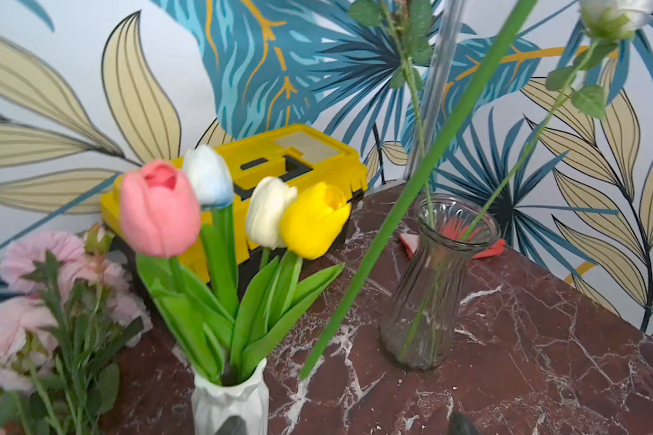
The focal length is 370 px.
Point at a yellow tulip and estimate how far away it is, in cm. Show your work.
Position in the image: (313, 221)
Endpoints: (291, 251), (337, 187)
Size in pixels = √((337 - 291)² + (251 - 187)²) = 79 px
True size ≈ 4.4 cm
Depth = focal length × true size / size in pixels = 370 × 4.4 / 79 = 20.6 cm
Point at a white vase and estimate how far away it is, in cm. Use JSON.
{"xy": [219, 402], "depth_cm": 25.9}
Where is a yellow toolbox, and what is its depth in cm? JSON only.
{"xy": [292, 153], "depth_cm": 57.4}
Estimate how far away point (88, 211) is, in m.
0.515
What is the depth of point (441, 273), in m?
0.422
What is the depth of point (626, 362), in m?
0.581
